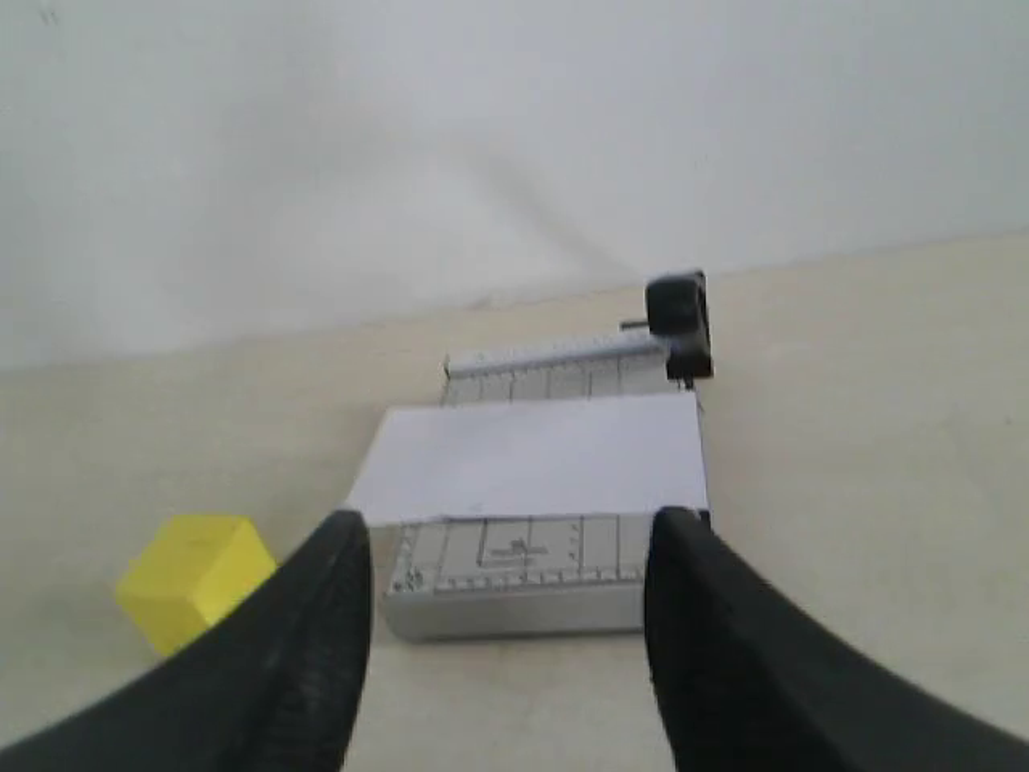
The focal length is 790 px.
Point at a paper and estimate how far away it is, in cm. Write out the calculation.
Location: (608, 454)
Edges: (362, 470), (700, 450)
Apparent size = √((700 - 362)² + (470 - 450)²) = 339 px
True size ≈ 22.8 cm
Depth = focal length × true size / apparent size = 790 × 22.8 / 339 = 53.1 cm
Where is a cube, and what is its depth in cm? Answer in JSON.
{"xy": [204, 562], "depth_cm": 47.5}
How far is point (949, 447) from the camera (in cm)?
47.6
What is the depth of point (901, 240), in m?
0.664
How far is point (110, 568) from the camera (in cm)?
59.0
